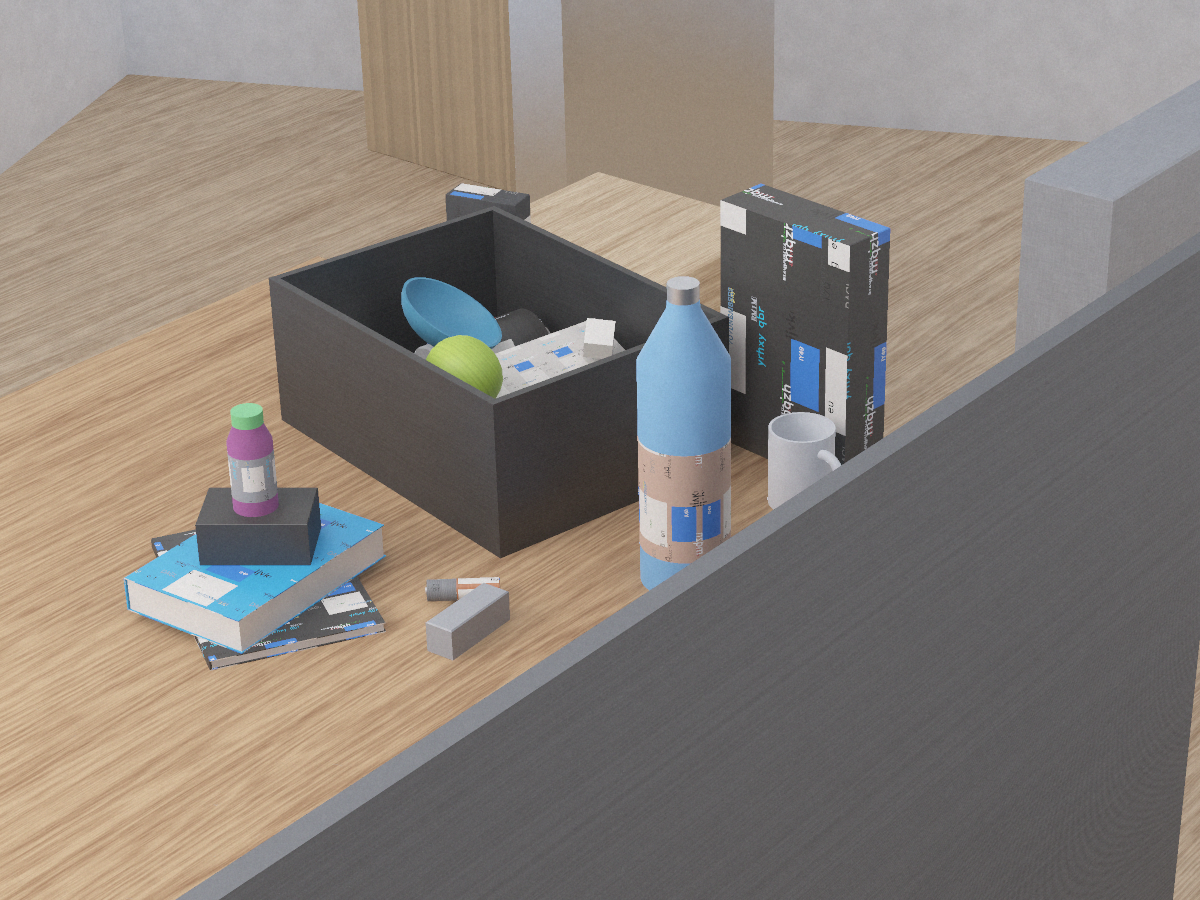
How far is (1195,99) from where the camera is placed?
427.5 cm

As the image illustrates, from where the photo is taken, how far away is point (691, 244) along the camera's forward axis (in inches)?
162.76

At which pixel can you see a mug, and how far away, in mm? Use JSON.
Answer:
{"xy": [798, 454], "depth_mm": 2515}

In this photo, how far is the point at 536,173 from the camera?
4.741m

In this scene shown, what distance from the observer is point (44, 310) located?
5243 mm

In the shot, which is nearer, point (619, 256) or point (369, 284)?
point (369, 284)

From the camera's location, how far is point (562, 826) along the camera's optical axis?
1716 millimetres

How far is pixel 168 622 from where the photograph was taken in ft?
7.782

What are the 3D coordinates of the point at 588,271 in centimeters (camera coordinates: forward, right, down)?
(272.9, -1.2, -19.3)

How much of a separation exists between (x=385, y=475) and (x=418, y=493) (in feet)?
0.196

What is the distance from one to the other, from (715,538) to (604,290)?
0.427 m

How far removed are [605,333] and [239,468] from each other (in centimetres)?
46.6

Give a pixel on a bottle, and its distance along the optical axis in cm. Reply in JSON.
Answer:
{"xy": [682, 437], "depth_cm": 232.9}

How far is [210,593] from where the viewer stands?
2352 millimetres

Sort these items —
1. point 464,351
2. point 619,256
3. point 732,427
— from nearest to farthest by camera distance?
point 464,351, point 732,427, point 619,256

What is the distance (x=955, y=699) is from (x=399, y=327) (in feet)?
3.053

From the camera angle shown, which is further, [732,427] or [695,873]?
[732,427]

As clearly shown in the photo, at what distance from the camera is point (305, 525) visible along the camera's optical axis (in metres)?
2.372

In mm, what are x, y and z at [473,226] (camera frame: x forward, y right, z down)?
(2831, -142, -251)
